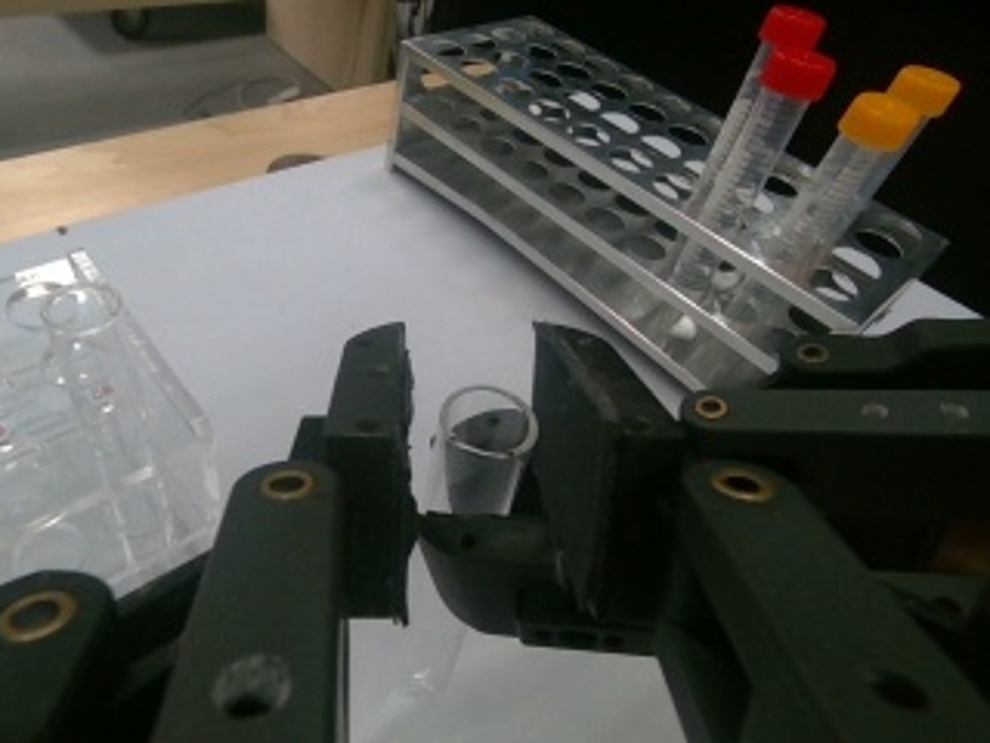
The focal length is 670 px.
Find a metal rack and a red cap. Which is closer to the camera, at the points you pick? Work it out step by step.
Metal rack: pixel (546, 137), depth ≈ 29.8 cm
Red cap: pixel (799, 69), depth ≈ 22.2 cm
Comparison: 22.2 < 29.8
Closer: red cap
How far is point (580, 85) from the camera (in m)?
0.334
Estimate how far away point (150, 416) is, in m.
0.162
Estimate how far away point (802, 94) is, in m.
0.225
